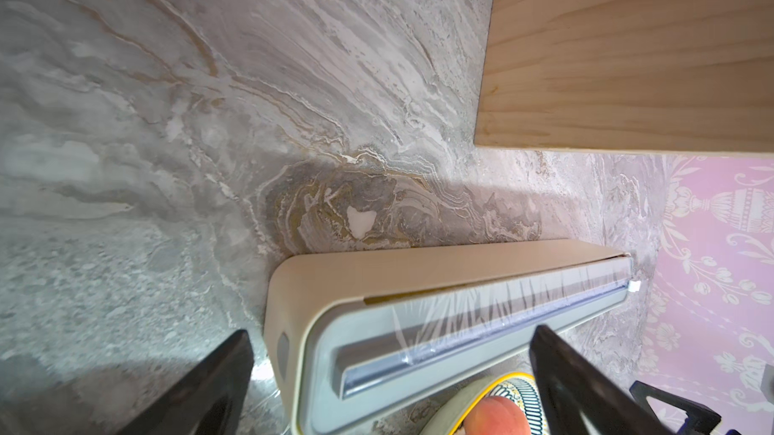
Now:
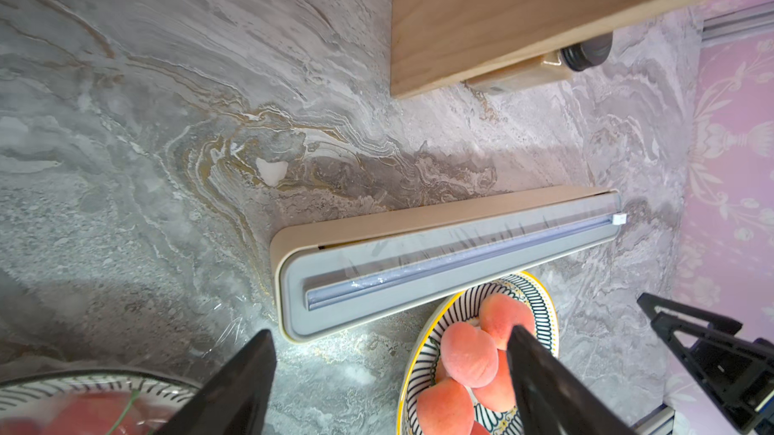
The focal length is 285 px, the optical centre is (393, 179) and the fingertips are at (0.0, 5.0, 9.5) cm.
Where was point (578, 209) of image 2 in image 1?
[603, 271]
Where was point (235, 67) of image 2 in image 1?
[342, 101]
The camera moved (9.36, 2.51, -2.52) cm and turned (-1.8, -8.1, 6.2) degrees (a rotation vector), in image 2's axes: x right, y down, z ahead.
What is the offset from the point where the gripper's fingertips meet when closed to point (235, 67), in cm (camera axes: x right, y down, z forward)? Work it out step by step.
Same point in image 1: (342, 101)
Lens distortion: small
Corrected for the turn = (342, 101) rotated by (1.8, 8.1, -6.2) degrees = (374, 96)
Shift in x = 374 - 235 = 139 px
Pixels from centre = 374 - 393 = -19 px
Depth = (focal length * move right - pixels from centre * move ahead) / shift = (285 * 9.36 - (-19) * (-2.52)) / 139 = (2667.6 - 47.88) / 139 = 2619.72 / 139 = 18.8 cm
Right of the camera: about -10.4 cm
Down from the camera: about -6.9 cm
From the fingertips = (right, down, depth) - fingertips = (-10.4, -6.9, 18.8) - (0.0, 5.0, 9.5) = (-10.4, -11.9, 9.3) cm
Would closing now pinch that exact spot? no
